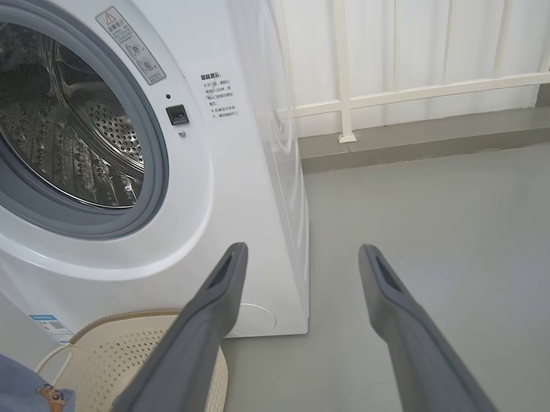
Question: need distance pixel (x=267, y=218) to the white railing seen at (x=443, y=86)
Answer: 38.1 in

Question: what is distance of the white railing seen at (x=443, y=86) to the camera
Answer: 38.4 in

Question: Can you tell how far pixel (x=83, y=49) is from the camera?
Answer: 11.8 in

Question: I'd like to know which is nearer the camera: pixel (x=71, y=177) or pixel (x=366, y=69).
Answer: pixel (x=71, y=177)

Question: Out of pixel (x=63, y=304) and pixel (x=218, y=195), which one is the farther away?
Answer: pixel (x=63, y=304)

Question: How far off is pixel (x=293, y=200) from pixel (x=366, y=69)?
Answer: 30.0 in

